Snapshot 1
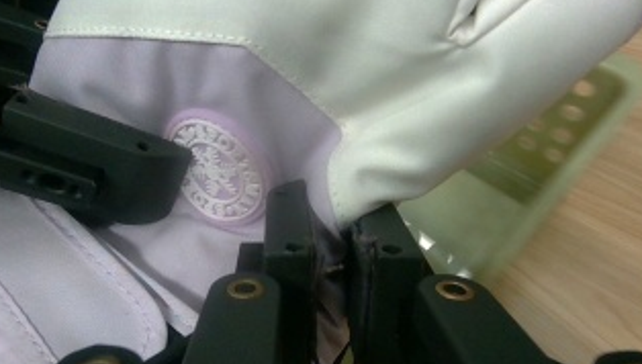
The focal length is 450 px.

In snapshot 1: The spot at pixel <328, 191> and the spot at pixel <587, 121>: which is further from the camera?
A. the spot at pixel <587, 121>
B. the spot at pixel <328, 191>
A
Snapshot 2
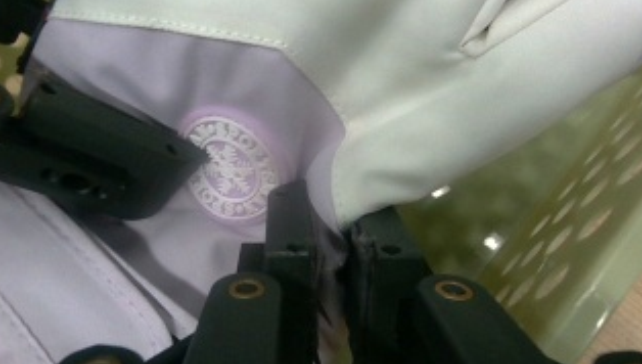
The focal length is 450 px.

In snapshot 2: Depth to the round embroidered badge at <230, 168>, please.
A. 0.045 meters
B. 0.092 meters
B
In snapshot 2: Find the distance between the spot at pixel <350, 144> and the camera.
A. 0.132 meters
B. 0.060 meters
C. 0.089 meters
C
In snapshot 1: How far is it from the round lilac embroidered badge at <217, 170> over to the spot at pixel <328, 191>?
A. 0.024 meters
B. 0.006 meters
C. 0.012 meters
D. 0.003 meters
A
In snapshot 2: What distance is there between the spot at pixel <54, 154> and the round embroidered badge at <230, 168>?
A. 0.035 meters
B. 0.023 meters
A
